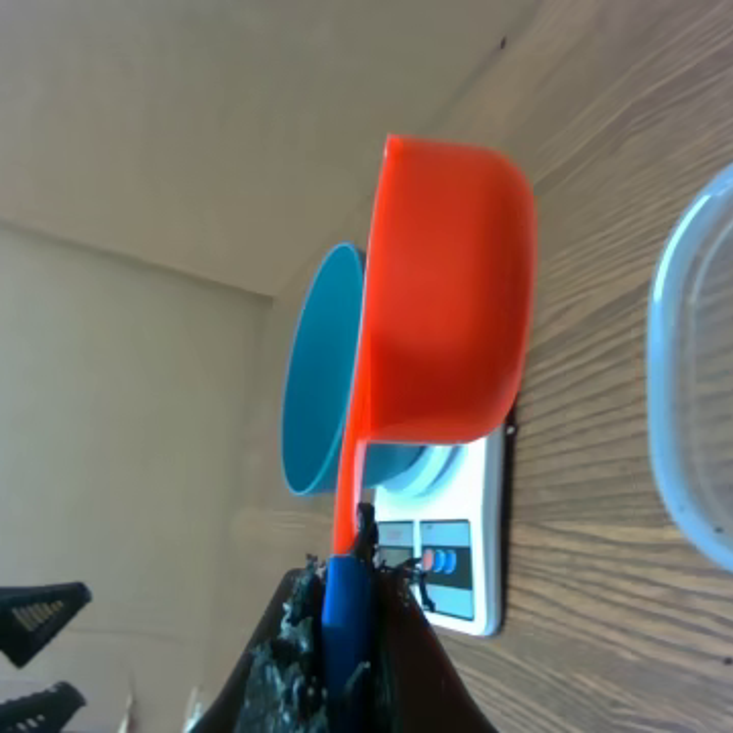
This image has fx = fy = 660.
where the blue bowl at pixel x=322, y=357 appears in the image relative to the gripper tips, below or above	above
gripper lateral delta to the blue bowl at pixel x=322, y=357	left: 36 mm
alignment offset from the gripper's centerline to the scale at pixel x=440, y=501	right: 45 mm, then down: 178 mm
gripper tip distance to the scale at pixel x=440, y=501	325 mm
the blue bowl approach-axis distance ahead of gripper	398 mm
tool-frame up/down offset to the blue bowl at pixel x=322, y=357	down: 138 mm
